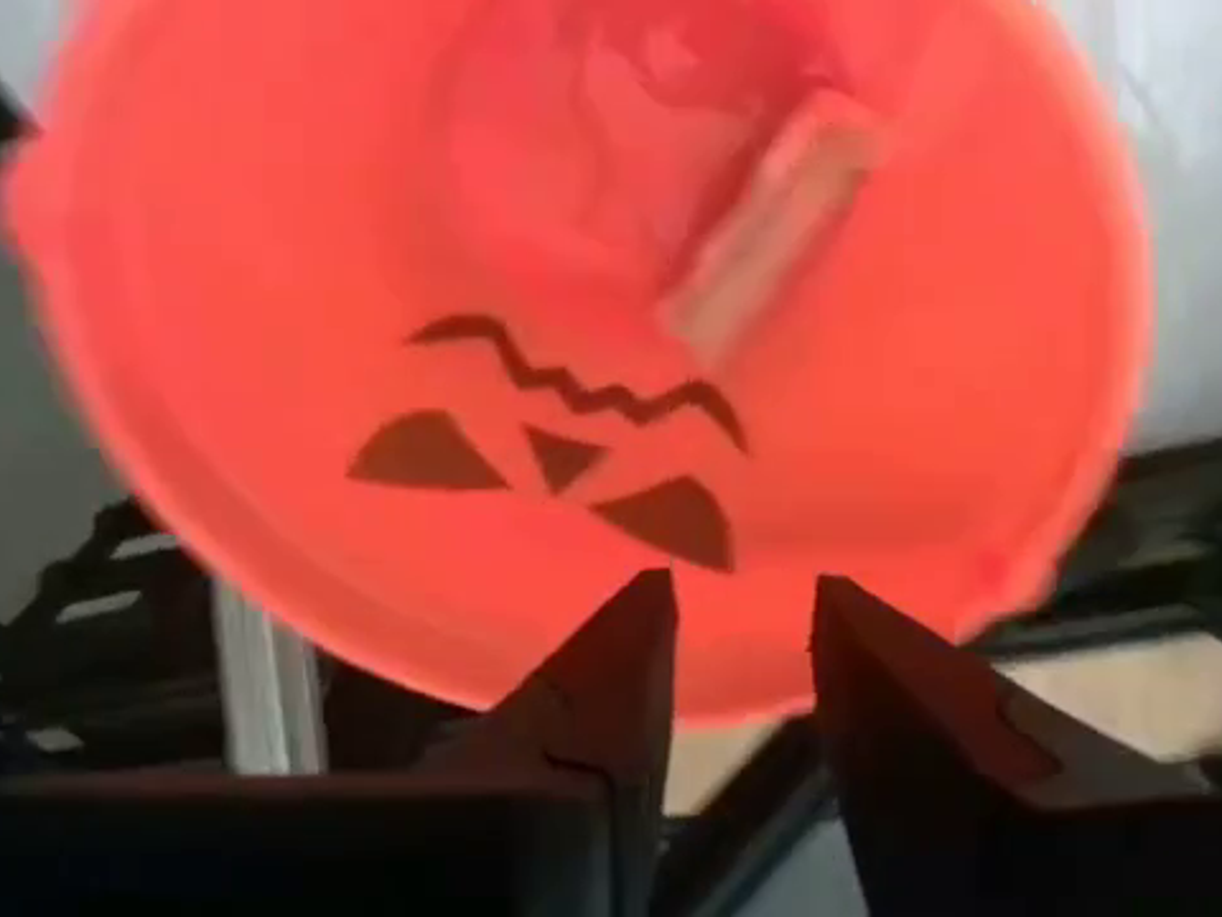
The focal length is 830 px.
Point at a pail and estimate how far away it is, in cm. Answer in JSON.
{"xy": [568, 332], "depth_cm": 21.5}
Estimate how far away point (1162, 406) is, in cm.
25.0
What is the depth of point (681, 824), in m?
0.21
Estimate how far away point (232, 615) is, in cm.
25.8
